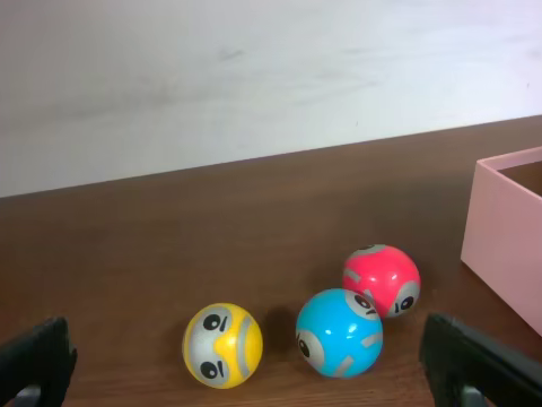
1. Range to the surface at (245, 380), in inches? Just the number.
10.1
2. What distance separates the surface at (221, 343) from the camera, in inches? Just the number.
9.4
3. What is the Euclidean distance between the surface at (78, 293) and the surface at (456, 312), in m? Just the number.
0.363
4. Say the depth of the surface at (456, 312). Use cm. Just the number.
29.8
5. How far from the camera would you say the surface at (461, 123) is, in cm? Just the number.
61.8
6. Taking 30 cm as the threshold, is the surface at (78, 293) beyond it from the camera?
yes
